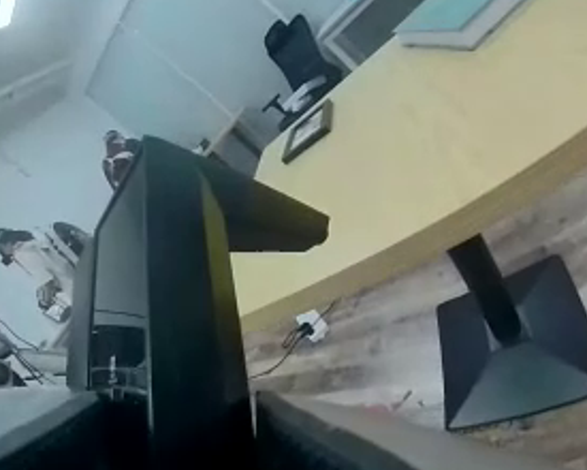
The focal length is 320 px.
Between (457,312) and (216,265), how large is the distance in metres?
1.055

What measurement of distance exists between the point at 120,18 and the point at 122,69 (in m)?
0.596

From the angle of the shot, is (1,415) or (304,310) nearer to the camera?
(1,415)

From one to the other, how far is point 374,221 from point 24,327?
2.943 metres

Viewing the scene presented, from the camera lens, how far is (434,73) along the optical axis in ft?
1.467

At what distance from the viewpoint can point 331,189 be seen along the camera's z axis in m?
0.451

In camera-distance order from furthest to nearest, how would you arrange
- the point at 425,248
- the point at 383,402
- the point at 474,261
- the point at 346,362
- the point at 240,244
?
the point at 346,362 > the point at 383,402 > the point at 474,261 > the point at 425,248 > the point at 240,244

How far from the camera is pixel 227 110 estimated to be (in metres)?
3.312

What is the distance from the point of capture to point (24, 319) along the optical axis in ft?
6.662

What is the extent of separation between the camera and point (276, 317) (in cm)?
36.9

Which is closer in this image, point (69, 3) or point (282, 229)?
point (282, 229)

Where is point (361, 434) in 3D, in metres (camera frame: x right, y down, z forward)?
(0.021, 0.051, 0.080)

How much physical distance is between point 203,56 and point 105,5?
1277mm

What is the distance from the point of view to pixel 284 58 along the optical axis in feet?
8.457

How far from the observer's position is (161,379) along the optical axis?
3.39 inches

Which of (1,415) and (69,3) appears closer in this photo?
(1,415)

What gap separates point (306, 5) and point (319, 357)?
2786 mm

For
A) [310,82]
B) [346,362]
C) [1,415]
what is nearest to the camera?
[1,415]

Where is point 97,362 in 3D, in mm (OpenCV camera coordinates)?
(-71, 50, 101)

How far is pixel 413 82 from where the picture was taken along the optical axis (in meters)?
0.482

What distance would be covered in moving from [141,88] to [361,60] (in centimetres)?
237.4

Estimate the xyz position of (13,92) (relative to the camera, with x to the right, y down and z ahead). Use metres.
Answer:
(-2.766, -1.564, 2.326)

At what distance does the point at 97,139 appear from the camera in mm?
3349
